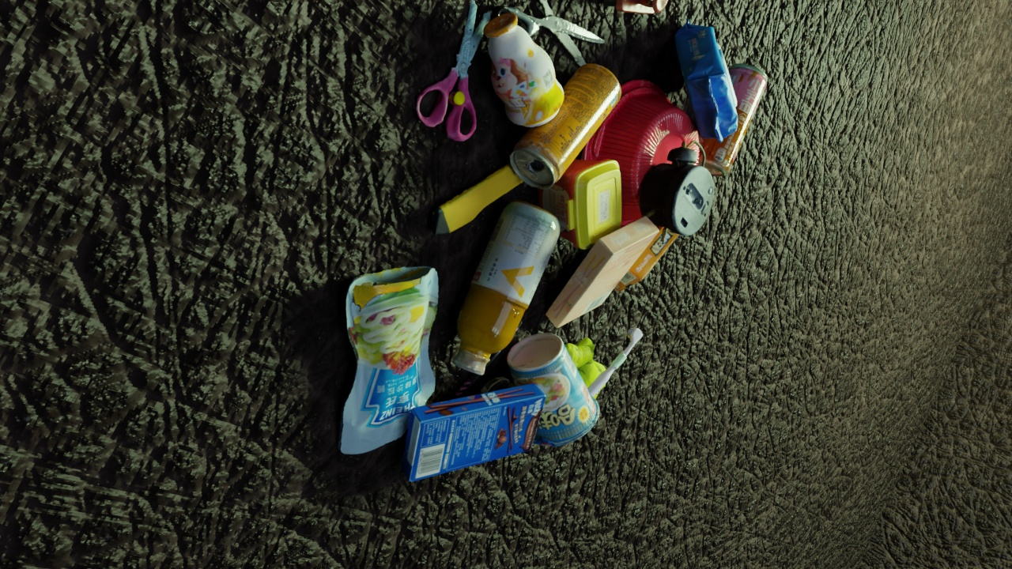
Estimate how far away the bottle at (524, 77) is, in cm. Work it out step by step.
Opposite edges: (494, 17), (547, 123)
True span ≈ 11.7 cm
Apparent span = √((547 - 494)² + (123 - 17)²) = 119 px
Focal length ≈ 730 px
Distance from the camera = focal length · true span / apparent span = 730 · 11.7 / 119 = 71.8 cm
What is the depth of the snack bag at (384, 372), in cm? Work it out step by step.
Opposite edges: (393, 268), (386, 444)
True span ≈ 17.7 cm
Apparent span = √((393 - 386)² + (444 - 268)²) = 176 px
Distance from the camera = focal length · true span / apparent span = 730 · 17.7 / 176 = 73.4 cm
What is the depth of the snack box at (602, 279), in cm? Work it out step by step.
Opposite edges: (644, 217), (555, 327)
True span ≈ 16.8 cm
Apparent span = √((644 - 555)² + (327 - 217)²) = 141 px
Distance from the camera = focal length · true span / apparent span = 730 · 16.8 / 141 = 87.0 cm
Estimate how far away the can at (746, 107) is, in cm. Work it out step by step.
Opposite edges: (753, 66), (709, 171)
True span ≈ 15.7 cm
Apparent span = √((753 - 709)² + (171 - 66)²) = 114 px
Distance from the camera = focal length · true span / apparent span = 730 · 15.7 / 114 = 100.5 cm
